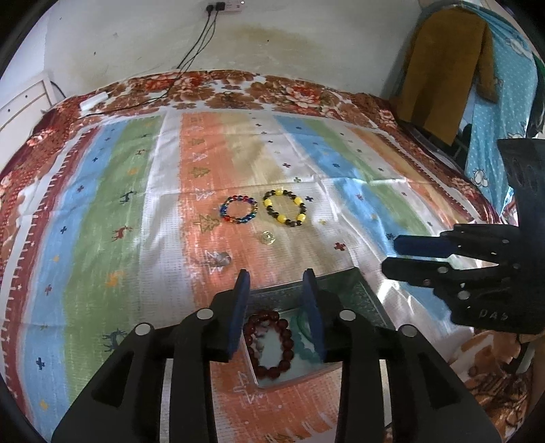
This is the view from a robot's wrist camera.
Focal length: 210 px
From the viewpoint, point [312, 156] is farther than point [113, 186] by approximately 20.8 cm.
Comparing how far the open rectangular metal tin at [369, 303] and point [231, 142] are from the camera, the nearer is the open rectangular metal tin at [369, 303].
From the viewpoint of this photo, point [271, 234] is 32.4 cm away.
Of the two, point [379, 63] and point [388, 254], the one nearest the camera is point [388, 254].
Measured from the camera, point [190, 284] is 23.7 cm away.
From point [271, 234] to the open rectangular metal tin at [369, 303] it is 18.0 cm.
The 3D distance between point [231, 142] and point [113, 186] comes to 29.9 cm.
